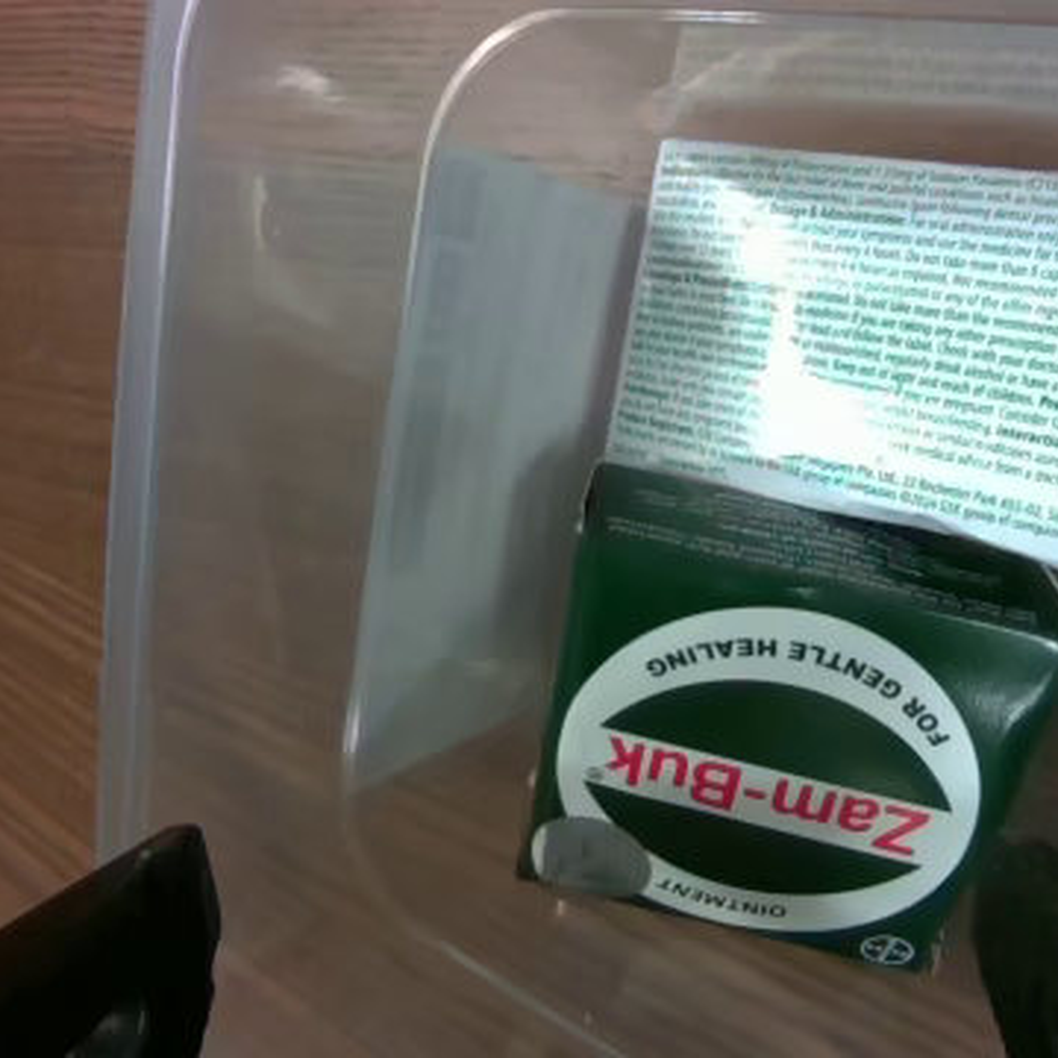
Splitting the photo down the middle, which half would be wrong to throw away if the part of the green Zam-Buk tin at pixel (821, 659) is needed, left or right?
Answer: right
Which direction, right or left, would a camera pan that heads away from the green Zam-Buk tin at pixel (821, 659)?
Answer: left
